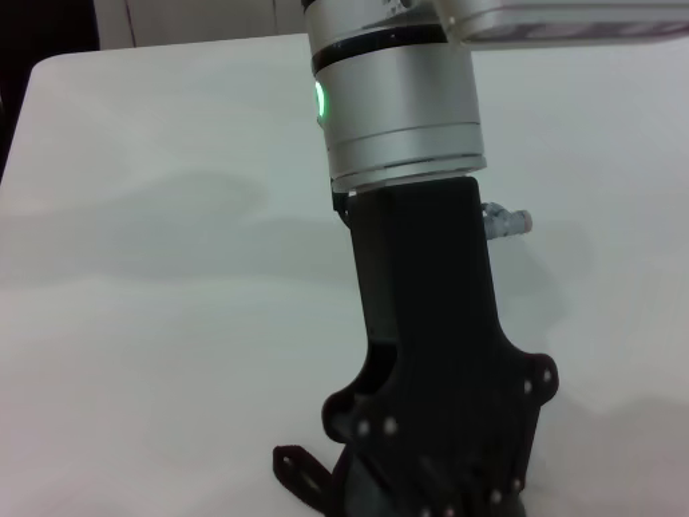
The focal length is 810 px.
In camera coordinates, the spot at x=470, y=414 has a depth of 27.0 centimeters.
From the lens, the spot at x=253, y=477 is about 36.5 centimeters away.
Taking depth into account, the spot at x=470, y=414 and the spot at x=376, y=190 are 8.1 centimeters apart.
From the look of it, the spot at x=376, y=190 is 27.4 centimeters from the camera.
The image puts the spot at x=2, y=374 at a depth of 41.4 centimeters.
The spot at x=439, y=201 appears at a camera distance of 27.5 centimeters.
